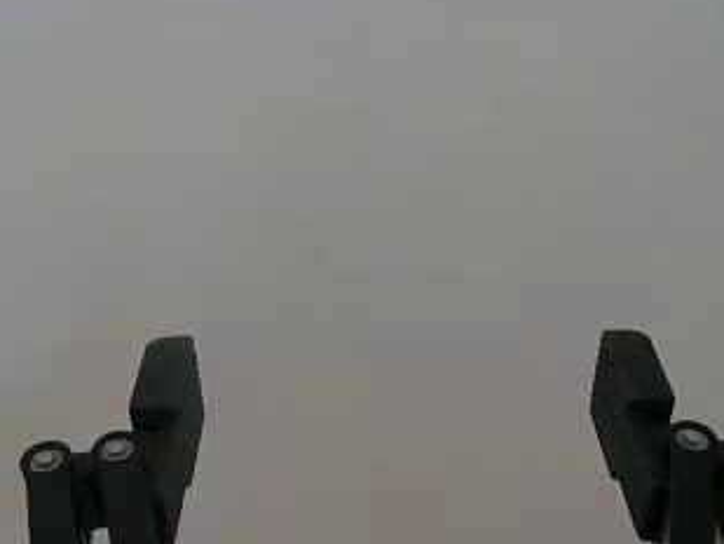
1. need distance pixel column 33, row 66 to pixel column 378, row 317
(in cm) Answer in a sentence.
As the crow flies, pixel column 33, row 66 to pixel column 378, row 317 is 15.4 cm.
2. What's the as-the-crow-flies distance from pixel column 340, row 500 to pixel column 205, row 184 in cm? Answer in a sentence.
As the crow flies, pixel column 340, row 500 to pixel column 205, row 184 is 13.7 cm.
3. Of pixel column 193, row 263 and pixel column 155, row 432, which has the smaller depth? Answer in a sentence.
Of the two, pixel column 193, row 263 and pixel column 155, row 432, the one nearest the camera is pixel column 155, row 432.
